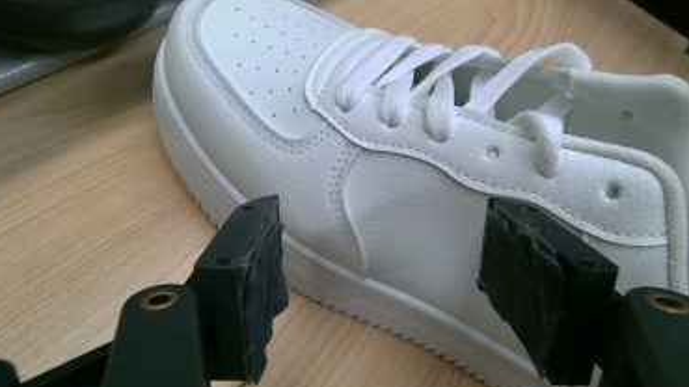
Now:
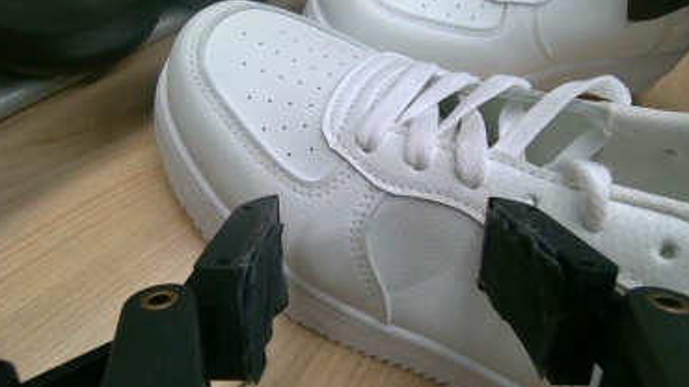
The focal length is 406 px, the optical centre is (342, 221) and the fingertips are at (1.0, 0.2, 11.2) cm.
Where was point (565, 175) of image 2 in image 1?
[524, 128]
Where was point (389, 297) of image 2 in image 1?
[365, 249]
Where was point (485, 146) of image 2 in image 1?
[451, 103]
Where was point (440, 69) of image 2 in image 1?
[416, 42]
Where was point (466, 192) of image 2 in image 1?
[434, 146]
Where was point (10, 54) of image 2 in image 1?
[21, 27]
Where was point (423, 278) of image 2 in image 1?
[396, 229]
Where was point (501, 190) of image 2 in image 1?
[466, 143]
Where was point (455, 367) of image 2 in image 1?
[430, 322]
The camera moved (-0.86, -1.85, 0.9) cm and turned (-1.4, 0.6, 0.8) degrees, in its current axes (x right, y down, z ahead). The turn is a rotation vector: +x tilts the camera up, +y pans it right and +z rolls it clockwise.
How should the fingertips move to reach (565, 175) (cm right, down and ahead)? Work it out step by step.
Same point in image 1: (524, 128)
Lens distortion: small
Corrected for the turn = (524, 128) rotated by (1.4, -0.6, -0.8) degrees = (519, 115)
Disparity in y = 115 - 175 = -60 px
Pixels from centre = 115 - 221 = -106 px
Depth = (focal length * move down - pixels from centre * move ahead) / disparity = (406 * (-1.85) - (-106) * 0.9) / (-60) = (-751.1 - (-95.4)) / (-60) = -655.7 / (-60) = 10.9 cm
Right of the camera = (x - centre x) * depth / focal length = (565 - 342) * 10.9 / 406 = 6.0 cm
Down from the camera = (y - centre y) * depth / focal length = (175 - 221) * 10.9 / 406 = -1.2 cm
Offset = (right, down, depth) - fingertips = (6.0, -1.2, 10.9) - (1.0, 0.2, 11.2) = (5.0, -1.4, -0.3) cm
Between the fingers? no
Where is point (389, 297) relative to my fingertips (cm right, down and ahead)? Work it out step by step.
Same point in image 1: (365, 249)
Lens distortion: small
Corrected for the turn = (365, 249) rotated by (1.4, -0.6, -0.8) degrees = (361, 239)
Disparity in y = 239 - 297 = -58 px
Pixels from centre = 239 - 221 = 18 px
Depth = (focal length * move down - pixels from centre * move ahead) / disparity = (406 * (-1.85) - 18 * 0.9) / (-58) = (-751.1 - 16.2) / (-58) = -767.3 / (-58) = 13.2 cm
Right of the camera = (x - centre x) * depth / focal length = (389 - 342) * 13.2 / 406 = 1.5 cm
Down from the camera = (y - centre y) * depth / focal length = (297 - 221) * 13.2 / 406 = 2.5 cm
Offset = (right, down, depth) - fingertips = (1.5, 2.5, 13.2) - (1.0, 0.2, 11.2) = (0.5, 2.3, 2.0) cm
Between the fingers? no
